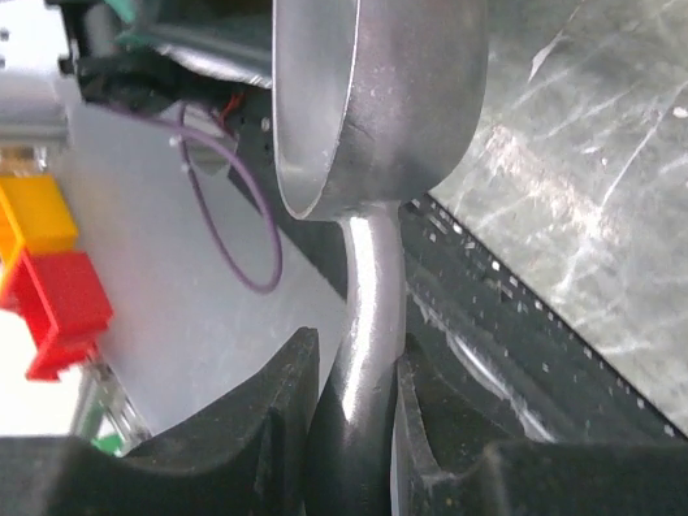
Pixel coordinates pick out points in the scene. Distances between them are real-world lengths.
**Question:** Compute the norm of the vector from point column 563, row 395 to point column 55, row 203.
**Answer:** Estimated: 70.7 cm.

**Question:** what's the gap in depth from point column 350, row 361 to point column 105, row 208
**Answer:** 61.0 cm.

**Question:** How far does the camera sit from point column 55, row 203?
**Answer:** It's about 79.0 cm away.

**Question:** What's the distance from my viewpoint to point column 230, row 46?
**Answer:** Somewhere near 22.4 cm.

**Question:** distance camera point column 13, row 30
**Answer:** Close to 39.1 cm.

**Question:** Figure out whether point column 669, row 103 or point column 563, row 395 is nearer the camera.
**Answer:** Point column 669, row 103 is closest.

